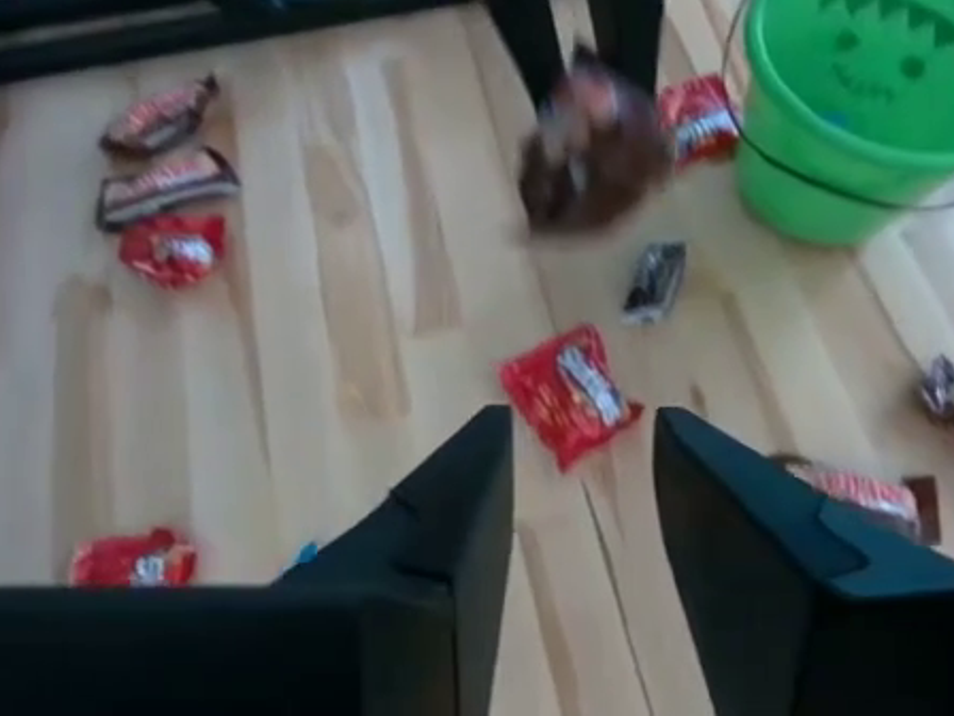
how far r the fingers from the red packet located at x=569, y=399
11.9 inches.
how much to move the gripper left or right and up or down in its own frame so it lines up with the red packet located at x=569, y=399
Right by 0.4 inches and down by 5.1 inches.
